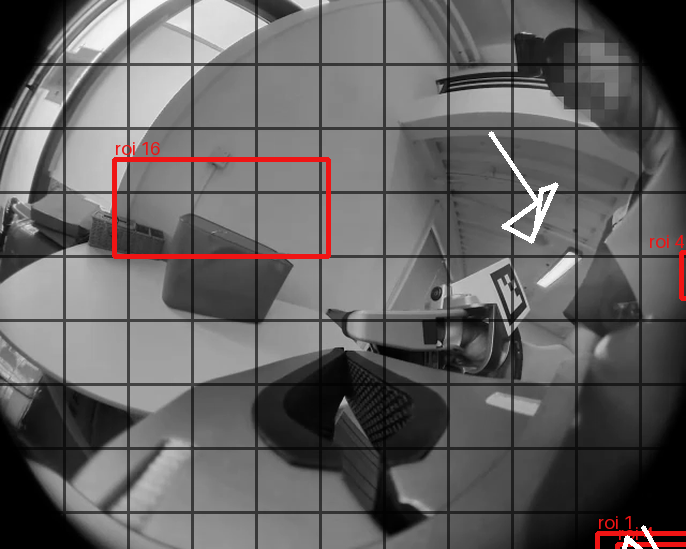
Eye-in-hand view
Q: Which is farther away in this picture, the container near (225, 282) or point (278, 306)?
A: point (278, 306)
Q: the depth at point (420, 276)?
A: approx. 2.85 m
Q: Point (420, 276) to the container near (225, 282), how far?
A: approx. 3.03 m
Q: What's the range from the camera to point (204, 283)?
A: approx. 0.35 m
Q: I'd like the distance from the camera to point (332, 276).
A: approx. 1.23 m
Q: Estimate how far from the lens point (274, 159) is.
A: approx. 0.69 m
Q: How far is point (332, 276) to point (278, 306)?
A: approx. 0.55 m
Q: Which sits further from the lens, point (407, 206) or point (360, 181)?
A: point (407, 206)
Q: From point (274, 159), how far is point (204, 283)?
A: approx. 0.70 m
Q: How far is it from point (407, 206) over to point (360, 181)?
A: approx. 0.74 m
